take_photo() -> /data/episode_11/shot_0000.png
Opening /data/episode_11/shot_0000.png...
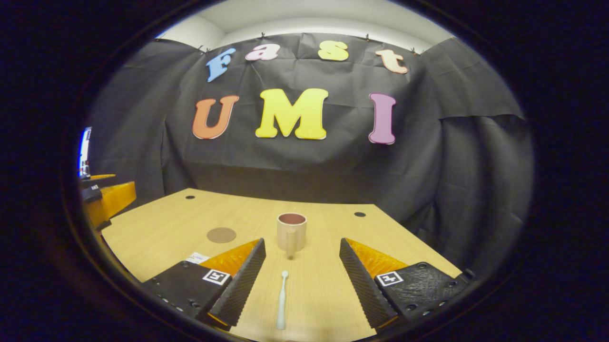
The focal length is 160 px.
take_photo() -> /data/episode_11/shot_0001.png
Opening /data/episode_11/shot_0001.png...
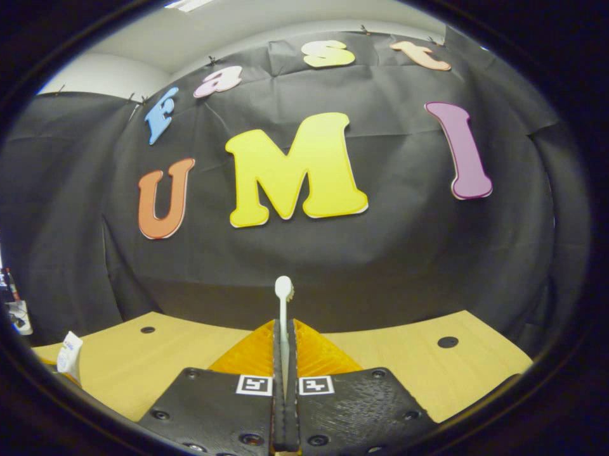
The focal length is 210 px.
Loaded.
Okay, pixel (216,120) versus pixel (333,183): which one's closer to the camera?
pixel (333,183)

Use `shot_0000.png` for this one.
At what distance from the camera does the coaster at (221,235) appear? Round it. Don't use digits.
thirty-eight centimetres

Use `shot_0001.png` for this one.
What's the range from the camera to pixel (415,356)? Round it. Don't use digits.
thirty centimetres

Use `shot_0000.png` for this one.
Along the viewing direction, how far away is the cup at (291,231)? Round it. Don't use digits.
thirty-one centimetres

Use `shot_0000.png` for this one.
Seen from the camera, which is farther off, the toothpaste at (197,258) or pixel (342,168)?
pixel (342,168)

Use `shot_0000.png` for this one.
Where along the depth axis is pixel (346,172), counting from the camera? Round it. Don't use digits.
seventy-three centimetres

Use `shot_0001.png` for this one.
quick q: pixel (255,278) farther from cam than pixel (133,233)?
nope

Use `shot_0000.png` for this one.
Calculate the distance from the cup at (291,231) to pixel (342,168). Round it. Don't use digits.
fifty centimetres

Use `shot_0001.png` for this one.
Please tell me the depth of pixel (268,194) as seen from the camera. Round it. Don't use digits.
fifty centimetres

